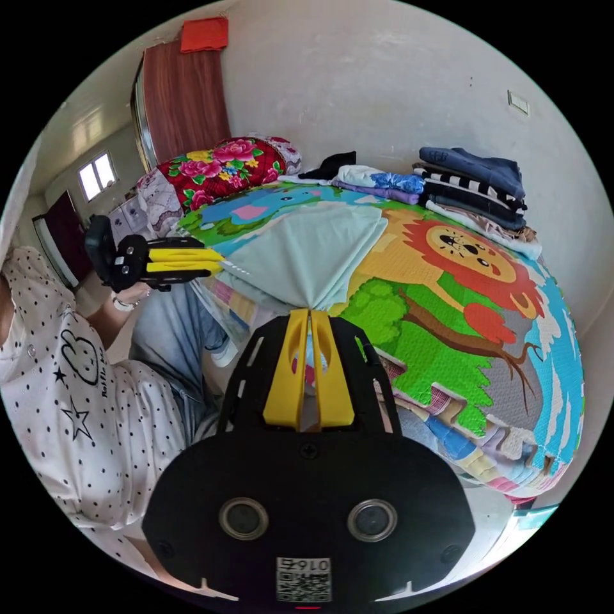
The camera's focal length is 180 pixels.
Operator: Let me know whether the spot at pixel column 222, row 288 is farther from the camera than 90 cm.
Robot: Nope.
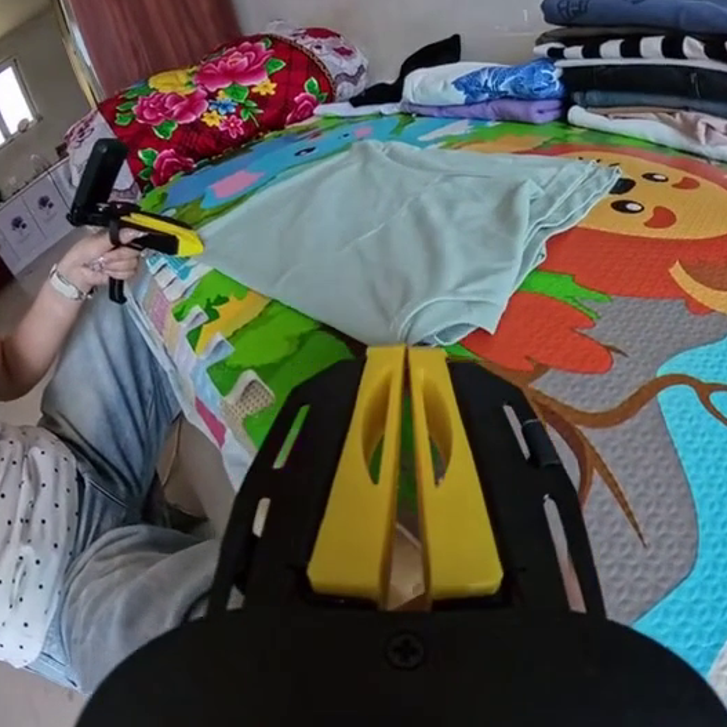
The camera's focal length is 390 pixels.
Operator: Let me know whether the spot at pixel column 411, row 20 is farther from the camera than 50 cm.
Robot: Yep.
